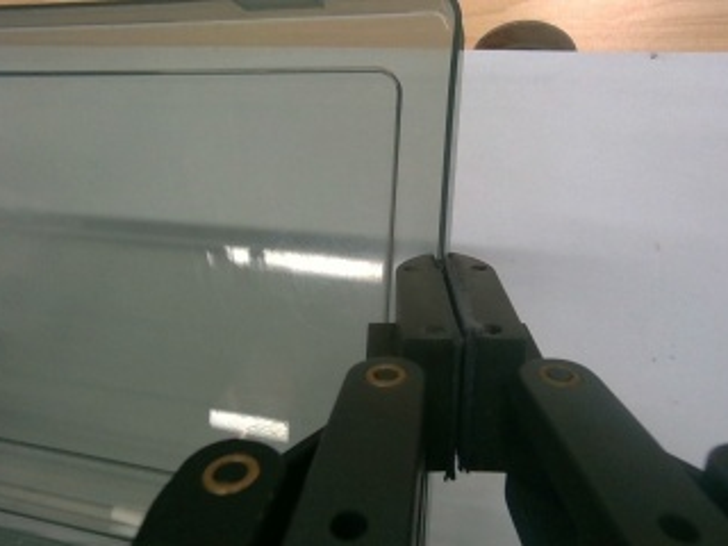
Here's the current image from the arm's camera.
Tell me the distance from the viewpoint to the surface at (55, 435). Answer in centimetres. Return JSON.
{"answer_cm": 18.9}
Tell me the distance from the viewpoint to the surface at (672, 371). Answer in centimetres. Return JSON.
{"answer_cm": 15.0}
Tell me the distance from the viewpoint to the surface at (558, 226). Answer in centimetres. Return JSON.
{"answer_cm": 17.7}
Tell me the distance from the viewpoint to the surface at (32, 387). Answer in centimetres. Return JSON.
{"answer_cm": 19.6}
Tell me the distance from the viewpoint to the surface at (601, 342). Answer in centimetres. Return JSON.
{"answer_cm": 15.8}
